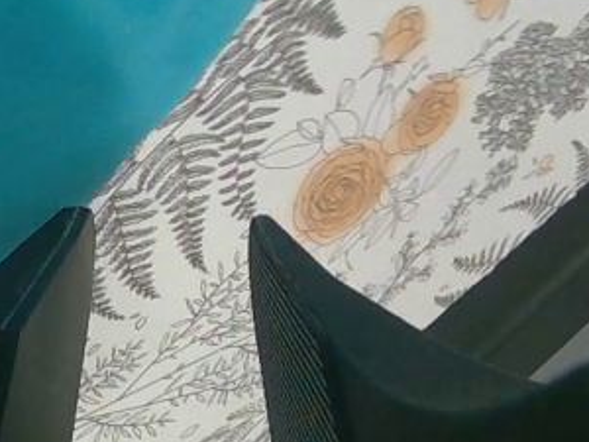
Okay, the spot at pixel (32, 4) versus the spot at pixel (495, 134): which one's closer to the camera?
spot at pixel (32, 4)
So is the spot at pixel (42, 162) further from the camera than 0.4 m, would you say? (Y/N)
N
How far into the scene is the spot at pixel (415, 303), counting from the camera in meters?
0.342
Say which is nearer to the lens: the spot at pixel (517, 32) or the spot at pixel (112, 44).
spot at pixel (112, 44)
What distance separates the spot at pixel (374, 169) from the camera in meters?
0.273
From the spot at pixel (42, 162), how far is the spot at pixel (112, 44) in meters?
0.030
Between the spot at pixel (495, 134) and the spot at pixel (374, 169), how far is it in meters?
0.062
